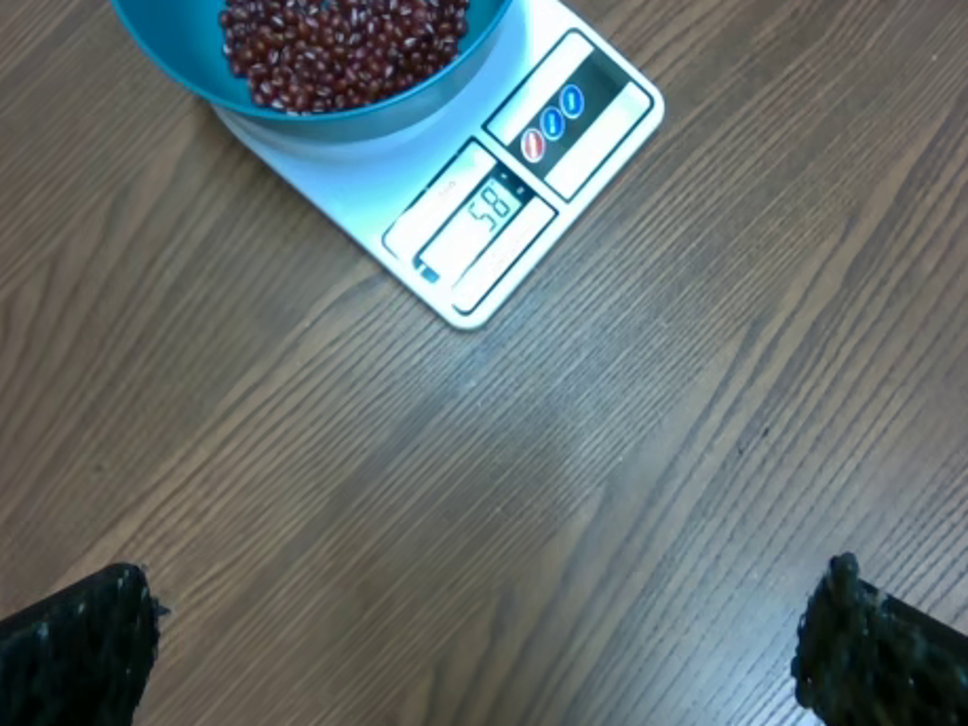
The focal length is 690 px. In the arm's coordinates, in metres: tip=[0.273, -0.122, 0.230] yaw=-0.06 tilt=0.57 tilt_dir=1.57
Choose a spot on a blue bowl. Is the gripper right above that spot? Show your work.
Blue bowl: at (176, 45)
Spot straight below the gripper: (507, 490)
Error right in the image: about -0.135 m
Error up in the image: about 0.181 m
Image right, in the arm's axes = (cos(yaw), sin(yaw)) = (cos(-0.06), sin(-0.06)) = (0.998, -0.060)
Image up, in the arm's axes = (-sin(yaw), cos(yaw)) = (0.060, 0.998)
Move = error right * image right + error up * image up = -0.135 * (0.998, -0.060) + 0.181 * (0.060, 0.998) = (-0.124, 0.189) m
Target = tip + move = (0.273, -0.122) + (-0.124, 0.189) = (0.149, 0.067) m
Distance to move = sqrt((-0.124)^2 + 0.189^2) = 0.226 m
Lined up (within 0.02 m)? 0.226 >= 0.02, so no
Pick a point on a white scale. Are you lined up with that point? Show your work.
White scale: at (456, 195)
Spot straight below the gripper: (507, 490)
Error right in the image: about -0.025 m
Error up in the image: about 0.138 m
Image right, in the arm's axes = (cos(yaw), sin(yaw)) = (cos(-0.06), sin(-0.06)) = (0.998, -0.060)
Image up, in the arm's axes = (-sin(yaw), cos(yaw)) = (0.060, 0.998)
Move = error right * image right + error up * image up = -0.025 * (0.998, -0.060) + 0.138 * (0.060, 0.998) = (-0.017, 0.139) m
Target = tip + move = (0.273, -0.122) + (-0.017, 0.139) = (0.256, 0.017) m
Distance to move = sqrt((-0.017)^2 + 0.139^2) = 0.140 m
Lined up (within 0.02 m)? 0.140 >= 0.02, so no
